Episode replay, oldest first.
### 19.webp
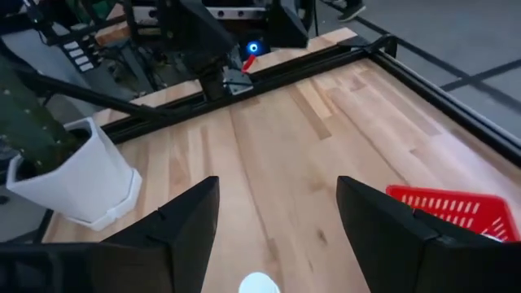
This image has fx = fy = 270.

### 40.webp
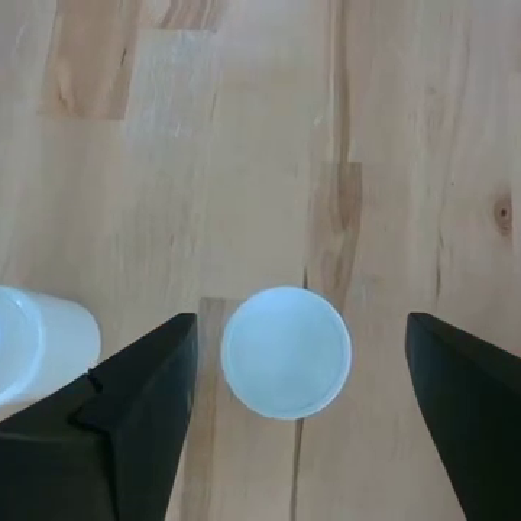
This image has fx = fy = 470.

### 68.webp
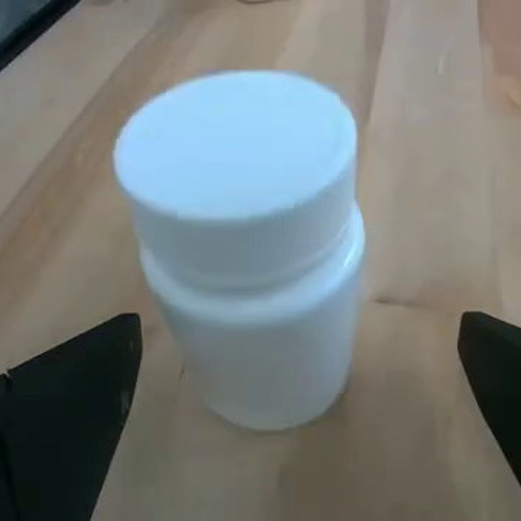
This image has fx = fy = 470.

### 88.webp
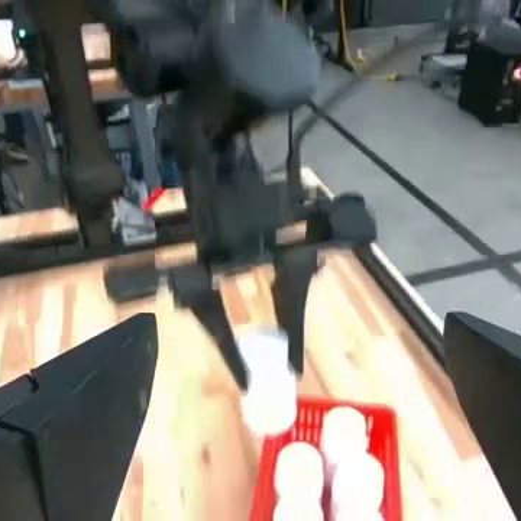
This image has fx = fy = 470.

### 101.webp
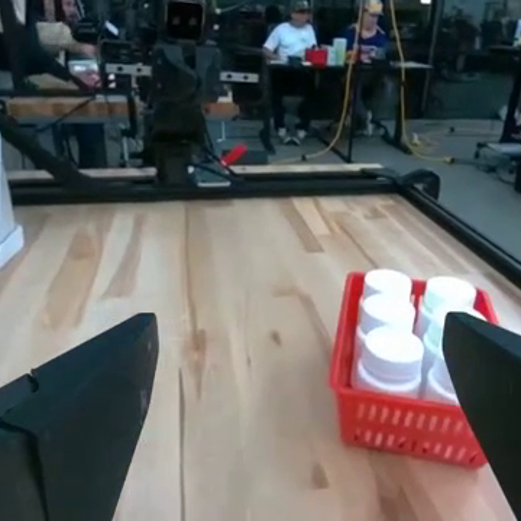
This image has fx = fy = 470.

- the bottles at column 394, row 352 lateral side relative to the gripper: right
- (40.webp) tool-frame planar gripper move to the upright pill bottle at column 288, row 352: left by 0.5 centimetres and down by 1.3 centimetres
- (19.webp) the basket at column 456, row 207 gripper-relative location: right by 20.9 centimetres, down by 11.3 centimetres and forward by 15.5 centimetres
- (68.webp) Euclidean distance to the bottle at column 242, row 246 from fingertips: 5.3 centimetres
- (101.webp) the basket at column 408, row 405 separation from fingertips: 19.2 centimetres
